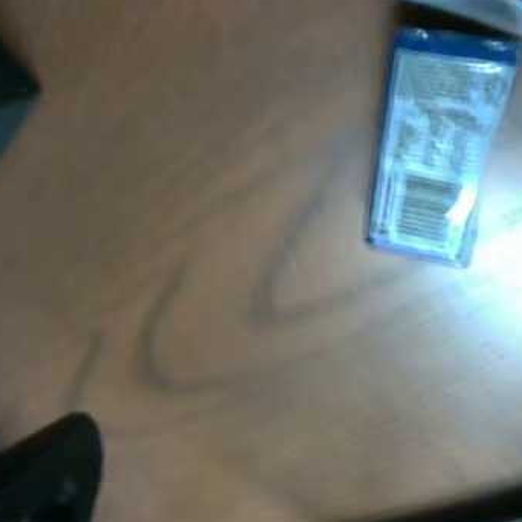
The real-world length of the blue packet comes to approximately 7 cm.
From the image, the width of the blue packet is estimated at 3 cm.
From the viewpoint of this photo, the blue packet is 16 cm away.
